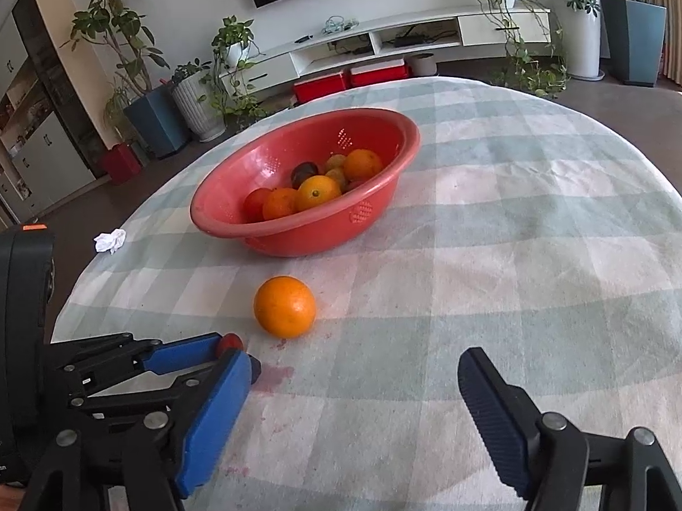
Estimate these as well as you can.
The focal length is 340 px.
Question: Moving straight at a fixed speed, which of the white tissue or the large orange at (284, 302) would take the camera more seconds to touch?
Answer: the white tissue

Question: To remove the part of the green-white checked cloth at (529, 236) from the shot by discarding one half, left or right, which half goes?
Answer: right

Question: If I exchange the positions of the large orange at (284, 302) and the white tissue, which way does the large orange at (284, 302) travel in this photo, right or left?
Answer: left

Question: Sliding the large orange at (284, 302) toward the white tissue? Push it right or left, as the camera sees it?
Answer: left

